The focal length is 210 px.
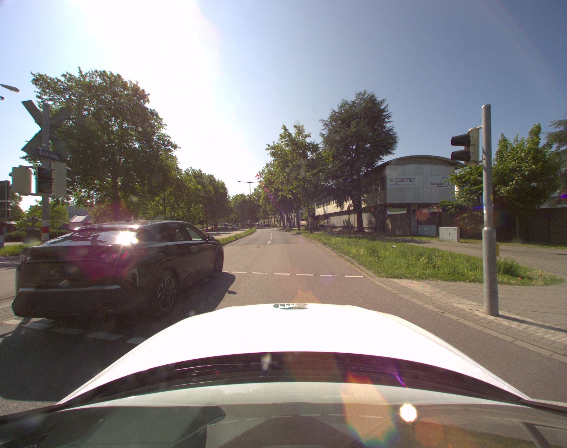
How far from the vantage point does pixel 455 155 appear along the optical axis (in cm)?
374

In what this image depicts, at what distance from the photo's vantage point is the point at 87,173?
743 inches

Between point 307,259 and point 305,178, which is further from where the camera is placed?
point 305,178

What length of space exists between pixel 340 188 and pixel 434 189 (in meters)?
12.0

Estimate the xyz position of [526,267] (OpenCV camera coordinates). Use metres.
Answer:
(7.34, 1.37, 6.52)

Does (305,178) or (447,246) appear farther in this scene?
(305,178)

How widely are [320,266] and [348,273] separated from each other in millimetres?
1152

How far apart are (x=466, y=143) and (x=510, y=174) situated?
15.2 m

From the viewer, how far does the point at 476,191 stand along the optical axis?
15080 millimetres

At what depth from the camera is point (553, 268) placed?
678 centimetres

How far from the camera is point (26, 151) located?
480 centimetres

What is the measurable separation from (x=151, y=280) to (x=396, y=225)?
26768 mm

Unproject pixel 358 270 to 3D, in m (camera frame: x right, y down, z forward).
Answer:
(2.19, 1.45, 6.54)

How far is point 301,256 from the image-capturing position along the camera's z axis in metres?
9.45

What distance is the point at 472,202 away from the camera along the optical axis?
15.3 meters

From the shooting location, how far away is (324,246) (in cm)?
1271

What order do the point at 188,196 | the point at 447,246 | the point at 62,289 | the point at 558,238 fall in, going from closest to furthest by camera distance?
the point at 62,289 → the point at 447,246 → the point at 558,238 → the point at 188,196

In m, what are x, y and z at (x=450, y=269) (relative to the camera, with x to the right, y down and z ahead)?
(4.43, 1.24, 5.75)

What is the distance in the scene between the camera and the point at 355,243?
12.2 m

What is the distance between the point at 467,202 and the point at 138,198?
3738cm

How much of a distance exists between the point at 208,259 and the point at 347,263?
15.6 ft

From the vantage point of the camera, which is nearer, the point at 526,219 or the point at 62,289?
the point at 62,289

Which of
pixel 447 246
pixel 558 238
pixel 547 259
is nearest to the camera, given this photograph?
pixel 547 259
